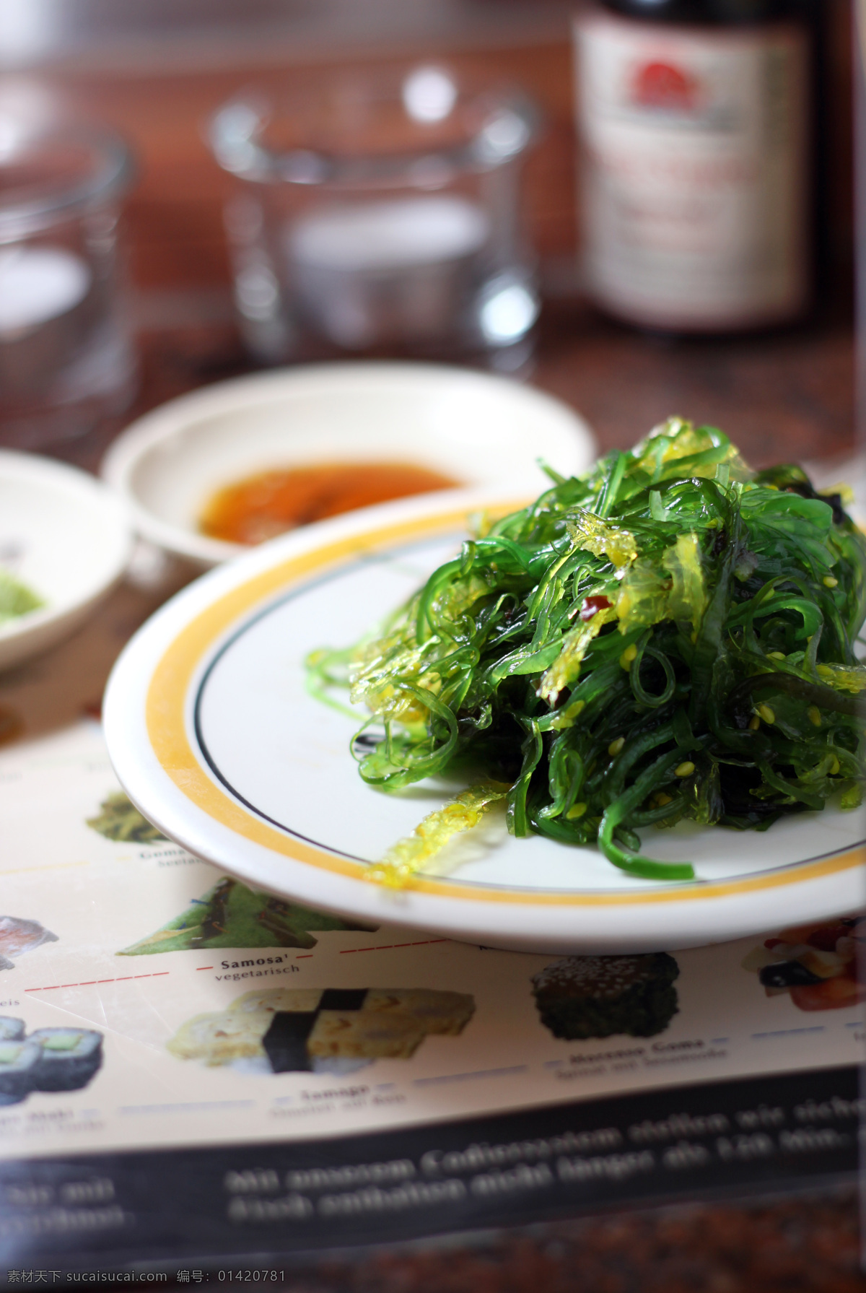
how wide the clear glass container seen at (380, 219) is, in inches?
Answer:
3.0 inches
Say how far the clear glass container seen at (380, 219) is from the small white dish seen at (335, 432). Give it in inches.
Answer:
2.4 inches
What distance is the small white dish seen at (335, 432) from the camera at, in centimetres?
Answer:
41.0 centimetres
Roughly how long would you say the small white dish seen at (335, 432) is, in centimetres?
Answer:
9.9 centimetres
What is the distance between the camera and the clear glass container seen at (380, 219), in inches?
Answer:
17.3 inches
